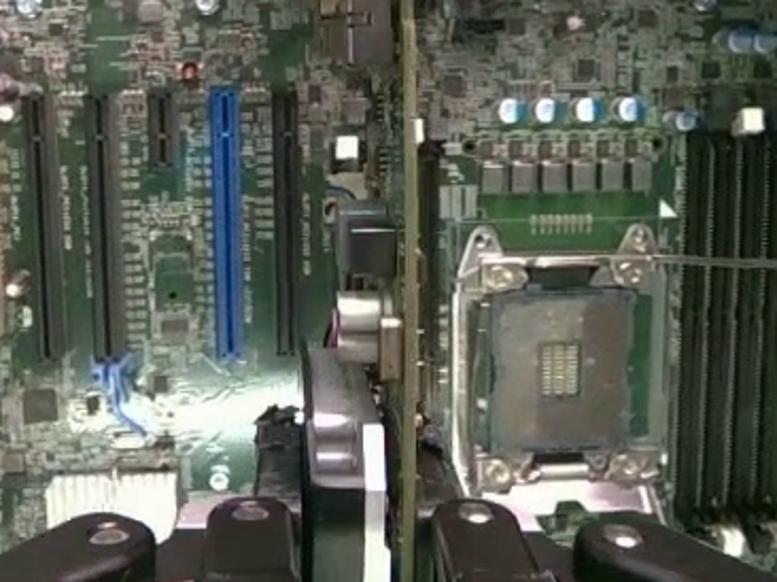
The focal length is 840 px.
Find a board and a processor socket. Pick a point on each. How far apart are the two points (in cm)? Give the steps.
Board: pixel (160, 202), depth ≈ 28.3 cm
Processor socket: pixel (563, 353), depth ≈ 29.4 cm
Gap across the image ≈ 15.0 cm
Depth gap = 29.4 - 28.3 = 1.1 cm
Total distance = √(gap across the image² + depth gap²) = √(15.0² + 1.1²) = 15.0 cm
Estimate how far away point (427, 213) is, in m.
0.286
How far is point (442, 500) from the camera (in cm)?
11.7
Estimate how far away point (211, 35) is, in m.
0.279
